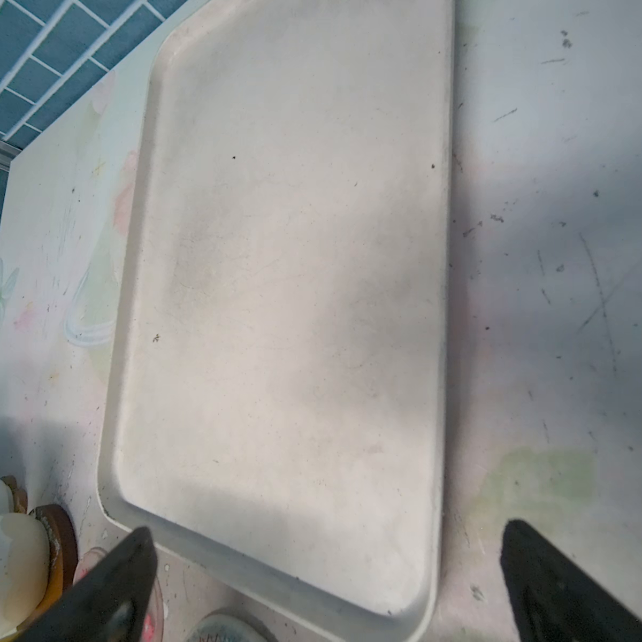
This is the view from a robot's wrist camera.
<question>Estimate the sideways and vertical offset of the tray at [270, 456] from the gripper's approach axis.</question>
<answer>2.8 centimeters to the left and 6.2 centimeters down.</answer>
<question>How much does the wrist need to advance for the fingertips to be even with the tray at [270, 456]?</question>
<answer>~9.3 centimeters.</answer>
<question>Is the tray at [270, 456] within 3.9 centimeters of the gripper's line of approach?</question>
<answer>No.</answer>
